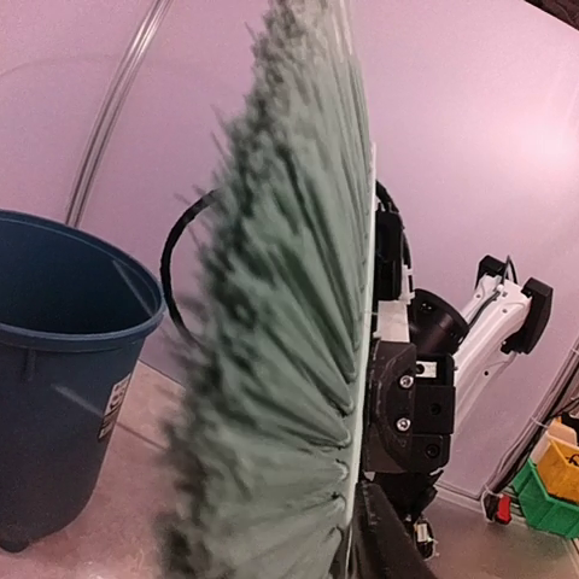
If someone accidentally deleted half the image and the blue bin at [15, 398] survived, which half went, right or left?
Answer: right
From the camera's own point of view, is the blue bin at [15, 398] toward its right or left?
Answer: left
